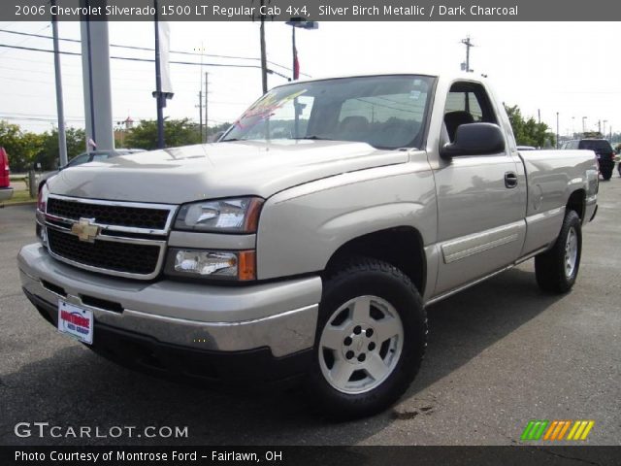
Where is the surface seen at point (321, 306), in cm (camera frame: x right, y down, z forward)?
(5, 33, 245)

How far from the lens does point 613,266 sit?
6492 mm

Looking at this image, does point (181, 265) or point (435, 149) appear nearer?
point (181, 265)

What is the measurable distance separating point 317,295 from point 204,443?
3.07 ft

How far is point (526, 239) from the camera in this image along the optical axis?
416 cm

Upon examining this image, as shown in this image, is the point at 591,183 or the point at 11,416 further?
the point at 591,183

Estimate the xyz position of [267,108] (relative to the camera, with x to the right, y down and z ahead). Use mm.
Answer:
(-323, -932, 4117)

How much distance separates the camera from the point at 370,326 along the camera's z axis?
2.73 metres

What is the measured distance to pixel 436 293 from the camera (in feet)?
10.8

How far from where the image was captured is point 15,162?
1953 inches

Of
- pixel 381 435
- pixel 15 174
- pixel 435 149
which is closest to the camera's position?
pixel 381 435

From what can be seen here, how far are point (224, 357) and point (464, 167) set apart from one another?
1.97m

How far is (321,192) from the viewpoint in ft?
8.00

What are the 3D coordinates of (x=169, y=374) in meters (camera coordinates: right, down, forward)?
(-0.60, 0.60, 2.34)

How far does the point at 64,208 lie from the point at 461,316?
3.19 meters

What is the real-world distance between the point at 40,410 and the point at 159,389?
0.62 meters

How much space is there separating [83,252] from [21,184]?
3263 cm

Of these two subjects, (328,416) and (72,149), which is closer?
(328,416)

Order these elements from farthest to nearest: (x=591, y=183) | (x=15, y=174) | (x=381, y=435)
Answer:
1. (x=15, y=174)
2. (x=591, y=183)
3. (x=381, y=435)

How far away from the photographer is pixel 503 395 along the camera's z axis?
3.09 m

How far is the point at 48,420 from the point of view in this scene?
2.80 m

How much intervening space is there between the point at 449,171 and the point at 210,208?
1601 mm

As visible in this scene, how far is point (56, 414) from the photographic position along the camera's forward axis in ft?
9.39
